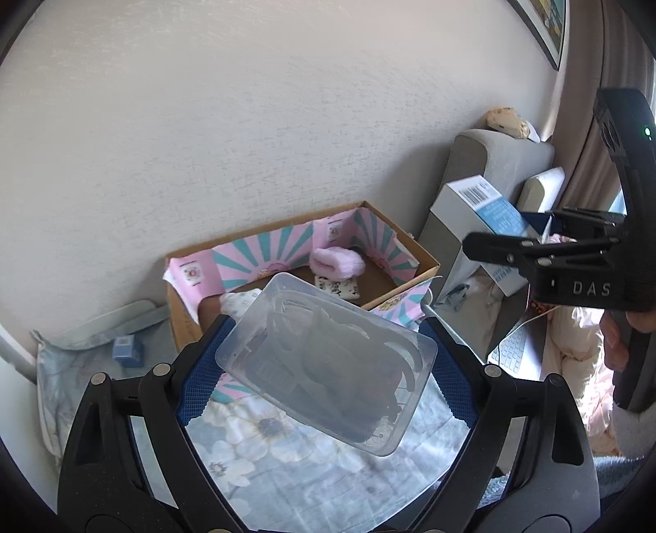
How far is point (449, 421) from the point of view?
0.25 meters

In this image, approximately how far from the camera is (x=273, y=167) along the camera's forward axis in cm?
30.9

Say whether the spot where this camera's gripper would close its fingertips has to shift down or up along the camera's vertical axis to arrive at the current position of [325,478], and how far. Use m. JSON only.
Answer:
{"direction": "down", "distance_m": 0.192}

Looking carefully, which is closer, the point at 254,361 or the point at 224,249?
the point at 254,361

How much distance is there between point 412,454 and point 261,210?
0.38 m

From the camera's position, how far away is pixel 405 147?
0.40 metres

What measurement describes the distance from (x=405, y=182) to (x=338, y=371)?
0.45 m

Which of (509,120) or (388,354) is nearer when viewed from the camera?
(388,354)

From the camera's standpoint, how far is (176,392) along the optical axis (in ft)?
0.21

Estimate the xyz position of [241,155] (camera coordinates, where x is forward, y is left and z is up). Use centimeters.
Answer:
(27.6, 10.8, 13.7)

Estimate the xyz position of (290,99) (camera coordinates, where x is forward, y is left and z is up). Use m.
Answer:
(0.256, 0.047, 0.205)

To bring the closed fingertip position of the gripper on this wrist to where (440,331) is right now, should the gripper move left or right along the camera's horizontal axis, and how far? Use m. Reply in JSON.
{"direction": "right", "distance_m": 0.047}

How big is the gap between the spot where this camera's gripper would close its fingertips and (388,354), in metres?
0.05

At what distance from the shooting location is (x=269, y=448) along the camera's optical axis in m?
0.22

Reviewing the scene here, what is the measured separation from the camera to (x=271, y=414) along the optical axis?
0.25 meters

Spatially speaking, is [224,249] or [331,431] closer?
[331,431]

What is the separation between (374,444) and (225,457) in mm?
231

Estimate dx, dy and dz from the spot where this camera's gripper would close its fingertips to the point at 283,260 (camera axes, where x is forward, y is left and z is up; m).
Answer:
(0.258, 0.071, 0.045)

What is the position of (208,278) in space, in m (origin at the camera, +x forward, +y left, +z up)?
(0.342, 0.178, -0.016)

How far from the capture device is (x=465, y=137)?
387mm

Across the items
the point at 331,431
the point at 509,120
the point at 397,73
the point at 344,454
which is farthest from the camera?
the point at 509,120

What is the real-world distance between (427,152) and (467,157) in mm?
81

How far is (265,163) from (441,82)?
35.3 cm

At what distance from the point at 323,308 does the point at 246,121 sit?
0.843ft

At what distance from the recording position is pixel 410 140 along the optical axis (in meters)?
0.39

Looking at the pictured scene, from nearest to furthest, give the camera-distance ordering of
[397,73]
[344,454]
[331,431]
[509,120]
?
[331,431] → [344,454] → [397,73] → [509,120]

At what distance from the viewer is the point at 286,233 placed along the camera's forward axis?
363mm
